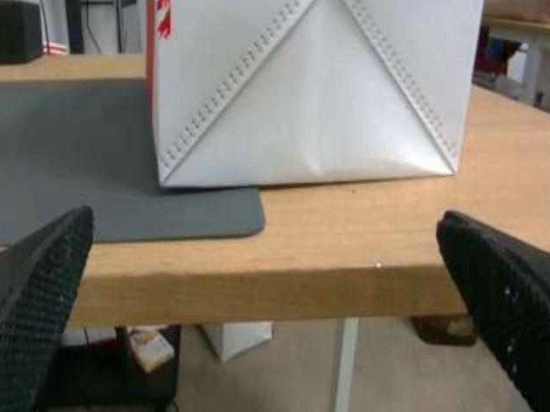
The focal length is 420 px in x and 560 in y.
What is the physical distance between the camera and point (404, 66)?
0.27 metres

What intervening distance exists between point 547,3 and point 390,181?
1.31 meters

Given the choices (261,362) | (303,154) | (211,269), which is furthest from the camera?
(261,362)

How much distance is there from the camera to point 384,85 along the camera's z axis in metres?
0.26

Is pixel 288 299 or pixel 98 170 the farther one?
pixel 98 170

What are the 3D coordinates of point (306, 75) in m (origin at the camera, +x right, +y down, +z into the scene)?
(0.018, -0.057, 0.249)

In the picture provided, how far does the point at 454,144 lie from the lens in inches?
11.17

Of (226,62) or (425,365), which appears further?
(425,365)

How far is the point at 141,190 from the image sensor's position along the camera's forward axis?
24.1 cm

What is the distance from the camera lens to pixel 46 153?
0.952 ft

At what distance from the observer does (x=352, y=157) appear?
0.26 m

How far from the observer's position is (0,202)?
8.67 inches

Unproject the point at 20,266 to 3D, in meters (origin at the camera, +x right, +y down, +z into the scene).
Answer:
(-0.055, 0.010, 0.085)

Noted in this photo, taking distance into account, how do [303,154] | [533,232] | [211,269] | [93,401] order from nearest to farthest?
[211,269] → [533,232] → [303,154] → [93,401]

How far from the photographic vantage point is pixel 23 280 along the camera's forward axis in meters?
0.08

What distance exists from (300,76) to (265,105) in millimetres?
24

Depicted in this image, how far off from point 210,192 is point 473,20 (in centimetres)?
18.1

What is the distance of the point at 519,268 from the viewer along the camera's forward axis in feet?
0.32

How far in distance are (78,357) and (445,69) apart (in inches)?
47.90

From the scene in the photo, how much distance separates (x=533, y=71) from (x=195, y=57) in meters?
1.36

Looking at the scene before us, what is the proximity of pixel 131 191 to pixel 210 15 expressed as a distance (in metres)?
0.09

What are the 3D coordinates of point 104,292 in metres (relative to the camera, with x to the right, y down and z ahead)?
(-0.071, 0.027, 0.168)

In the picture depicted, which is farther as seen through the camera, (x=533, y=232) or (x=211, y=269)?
(x=533, y=232)
